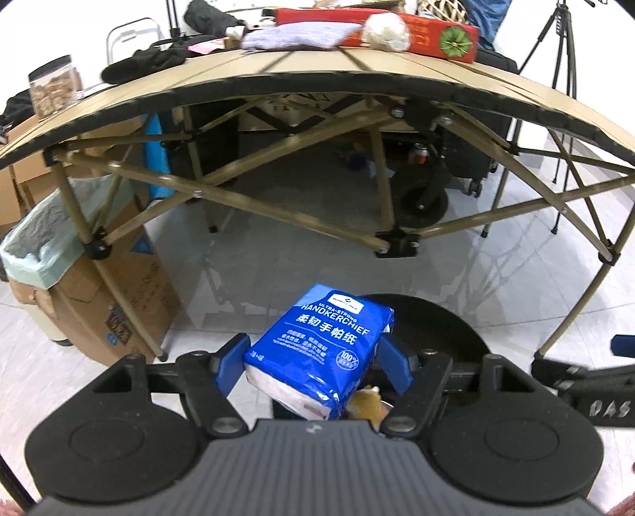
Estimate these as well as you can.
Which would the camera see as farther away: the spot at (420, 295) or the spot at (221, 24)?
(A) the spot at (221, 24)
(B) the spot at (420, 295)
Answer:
A
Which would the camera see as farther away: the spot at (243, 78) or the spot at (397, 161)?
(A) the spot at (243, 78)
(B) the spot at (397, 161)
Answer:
B
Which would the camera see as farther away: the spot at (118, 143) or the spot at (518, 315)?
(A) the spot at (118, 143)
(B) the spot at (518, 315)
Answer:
B
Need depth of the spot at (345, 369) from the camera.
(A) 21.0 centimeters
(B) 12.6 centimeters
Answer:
B
